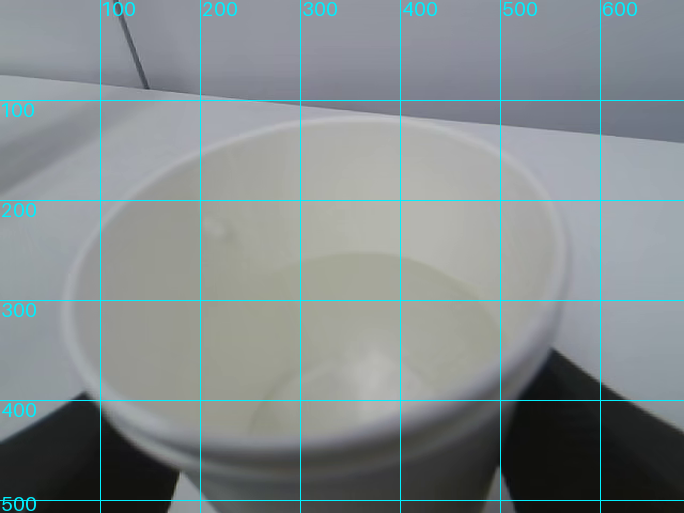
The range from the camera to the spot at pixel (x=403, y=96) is 34.2 cm.
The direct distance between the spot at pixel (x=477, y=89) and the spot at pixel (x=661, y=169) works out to 12.0 cm.
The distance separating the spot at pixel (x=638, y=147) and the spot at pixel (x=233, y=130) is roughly 22.8 cm.
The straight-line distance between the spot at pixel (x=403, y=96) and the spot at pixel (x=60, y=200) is 21.5 cm.
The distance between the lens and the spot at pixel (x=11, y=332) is 21.3 cm.
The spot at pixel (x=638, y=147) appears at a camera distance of 24.8 cm.
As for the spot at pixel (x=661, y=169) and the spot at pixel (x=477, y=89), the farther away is the spot at pixel (x=477, y=89).
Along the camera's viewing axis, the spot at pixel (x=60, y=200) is 29.8 cm out.
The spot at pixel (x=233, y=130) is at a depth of 33.6 cm.
